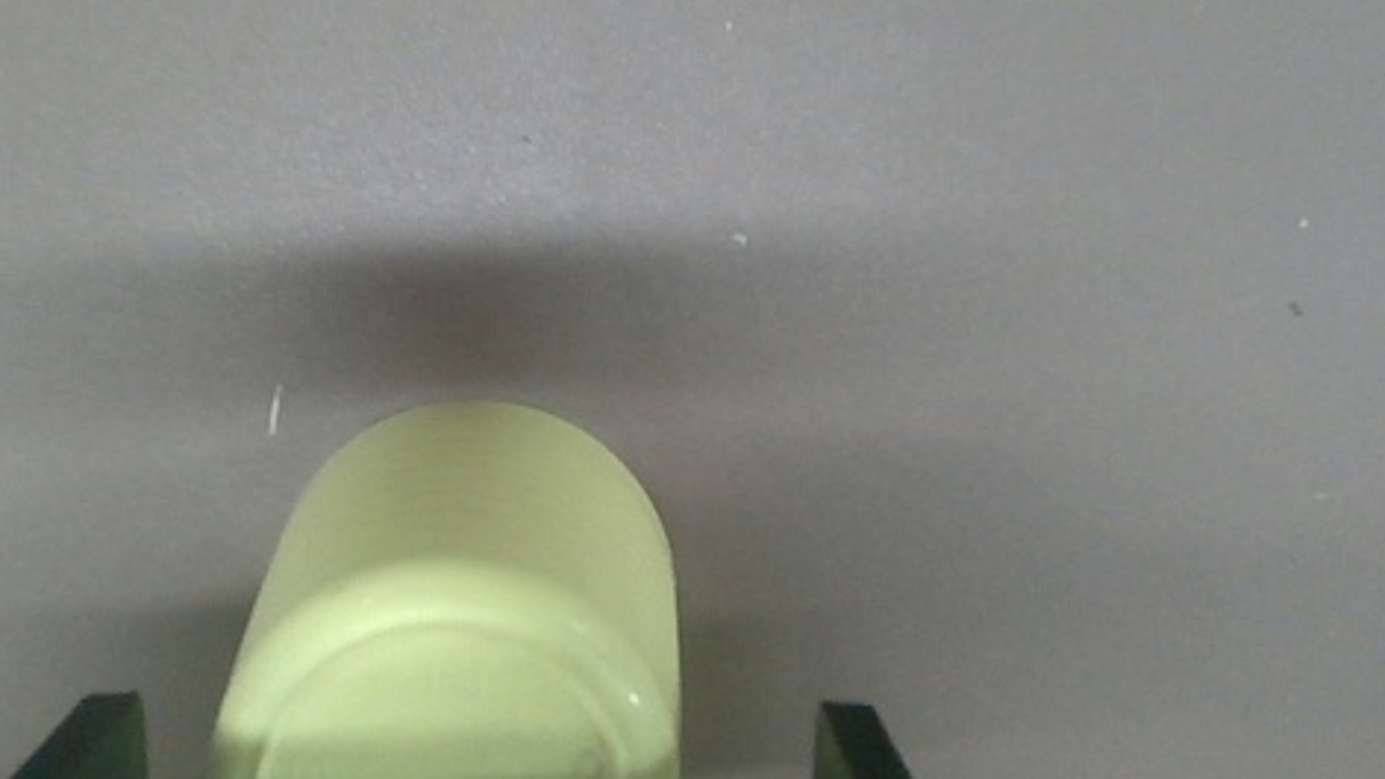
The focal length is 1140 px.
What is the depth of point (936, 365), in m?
0.22
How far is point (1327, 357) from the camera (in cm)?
22.0
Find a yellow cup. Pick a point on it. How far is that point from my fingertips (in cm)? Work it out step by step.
Where the fingertips would meet: pixel (491, 730), depth ≈ 16.4 cm
Yellow cup: pixel (445, 751), depth ≈ 13.0 cm
Forward = object depth − fingertip depth = 13.0 − 16.4 = -3.4 cm
Right of the fingertips ≈ -0.3 cm
Down from the fingertips ≈ -1.0 cm
Straight-line distance = √(forward² + right² + down²) = √((-3.4)² + (-0.3)² + (-1.0)²) = 3.6 cm
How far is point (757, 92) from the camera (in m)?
0.21
